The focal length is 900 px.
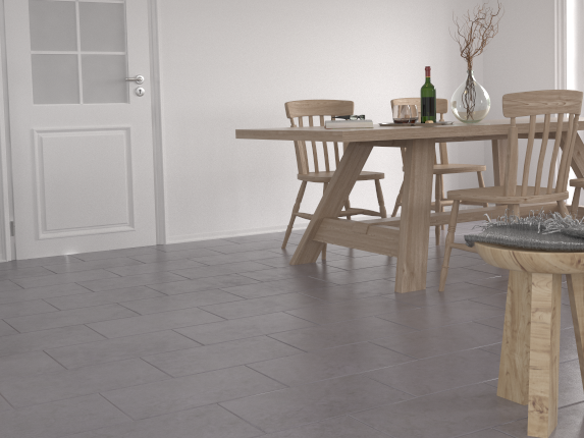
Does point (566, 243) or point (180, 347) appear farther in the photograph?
point (180, 347)

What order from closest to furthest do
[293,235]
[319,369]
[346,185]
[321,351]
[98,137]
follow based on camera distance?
[319,369], [321,351], [346,185], [98,137], [293,235]

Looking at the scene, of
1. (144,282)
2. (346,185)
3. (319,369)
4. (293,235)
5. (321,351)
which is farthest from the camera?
(293,235)

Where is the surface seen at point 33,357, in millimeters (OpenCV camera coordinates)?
(-912, 485, 3228)

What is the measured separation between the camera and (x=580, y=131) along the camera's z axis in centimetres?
654

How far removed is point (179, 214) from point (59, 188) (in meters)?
0.81

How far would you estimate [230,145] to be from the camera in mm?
6013

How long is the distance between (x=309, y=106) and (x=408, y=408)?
318 cm

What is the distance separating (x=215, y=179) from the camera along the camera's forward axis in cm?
598

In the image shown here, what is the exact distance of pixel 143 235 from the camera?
5758mm

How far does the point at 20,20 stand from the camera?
5240 mm

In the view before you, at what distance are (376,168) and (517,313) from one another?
414cm

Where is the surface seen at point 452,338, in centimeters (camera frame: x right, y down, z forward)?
(58, 43, 331)

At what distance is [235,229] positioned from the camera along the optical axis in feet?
20.0

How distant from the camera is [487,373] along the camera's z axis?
113 inches

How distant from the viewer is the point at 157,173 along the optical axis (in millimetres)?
5777

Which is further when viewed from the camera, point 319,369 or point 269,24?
point 269,24

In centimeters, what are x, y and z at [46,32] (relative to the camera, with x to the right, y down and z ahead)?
(-146, -111, 534)

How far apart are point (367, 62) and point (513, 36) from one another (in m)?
1.19

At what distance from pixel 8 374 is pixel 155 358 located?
484 millimetres

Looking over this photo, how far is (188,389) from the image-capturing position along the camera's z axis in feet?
9.20

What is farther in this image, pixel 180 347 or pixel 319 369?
pixel 180 347

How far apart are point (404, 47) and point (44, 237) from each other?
9.76ft
